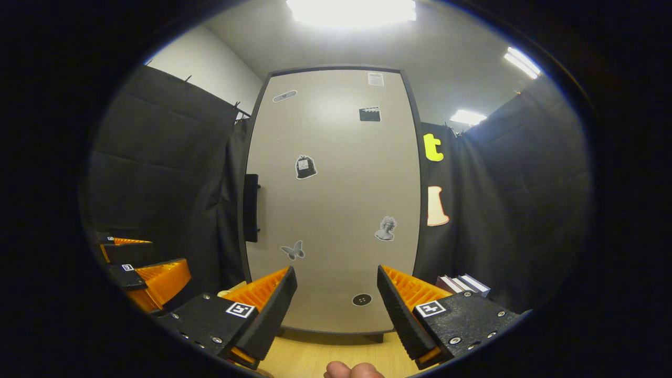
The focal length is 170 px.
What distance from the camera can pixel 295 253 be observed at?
0.321 metres

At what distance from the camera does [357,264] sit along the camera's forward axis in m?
0.310

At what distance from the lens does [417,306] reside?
66 millimetres

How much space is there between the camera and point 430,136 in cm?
121.4

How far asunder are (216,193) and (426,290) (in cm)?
126.9

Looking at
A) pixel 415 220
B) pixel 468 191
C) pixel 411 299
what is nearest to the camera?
pixel 411 299

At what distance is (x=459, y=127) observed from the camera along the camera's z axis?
883 mm

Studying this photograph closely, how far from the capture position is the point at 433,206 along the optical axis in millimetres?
1039

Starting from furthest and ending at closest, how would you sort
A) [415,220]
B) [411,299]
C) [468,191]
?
[468,191] → [415,220] → [411,299]

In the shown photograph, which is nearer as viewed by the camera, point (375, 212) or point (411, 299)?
point (411, 299)

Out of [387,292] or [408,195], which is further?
[408,195]

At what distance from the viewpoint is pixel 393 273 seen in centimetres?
12.5

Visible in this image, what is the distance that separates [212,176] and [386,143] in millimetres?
1199

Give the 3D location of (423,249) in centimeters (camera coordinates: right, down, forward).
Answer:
(17.9, 13.1, 29.7)

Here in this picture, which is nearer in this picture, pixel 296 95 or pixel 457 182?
pixel 296 95

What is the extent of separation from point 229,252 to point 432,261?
133.3 centimetres

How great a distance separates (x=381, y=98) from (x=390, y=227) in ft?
1.060

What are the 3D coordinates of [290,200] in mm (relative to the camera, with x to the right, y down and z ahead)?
(-92, 16, 327)

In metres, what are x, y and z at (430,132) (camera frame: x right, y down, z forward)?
(0.815, -0.601, 1.216)

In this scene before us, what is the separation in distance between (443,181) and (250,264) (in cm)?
121.3

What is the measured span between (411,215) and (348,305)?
272mm

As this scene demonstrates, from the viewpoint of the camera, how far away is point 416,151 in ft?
1.010

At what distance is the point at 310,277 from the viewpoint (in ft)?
1.037
